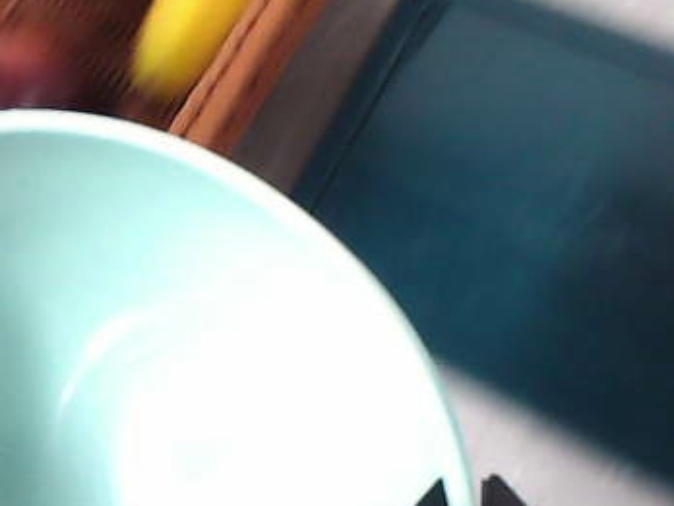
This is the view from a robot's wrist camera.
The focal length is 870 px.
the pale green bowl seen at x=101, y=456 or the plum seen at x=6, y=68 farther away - The plum.
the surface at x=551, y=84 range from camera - 350 mm.
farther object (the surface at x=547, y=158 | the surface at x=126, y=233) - The surface at x=547, y=158.
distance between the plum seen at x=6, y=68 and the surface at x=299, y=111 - 113 mm.
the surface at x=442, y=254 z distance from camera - 346 mm.
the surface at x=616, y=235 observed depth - 323 mm.
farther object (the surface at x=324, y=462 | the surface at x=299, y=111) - The surface at x=299, y=111.
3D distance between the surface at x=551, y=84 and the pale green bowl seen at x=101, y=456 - 247 mm.
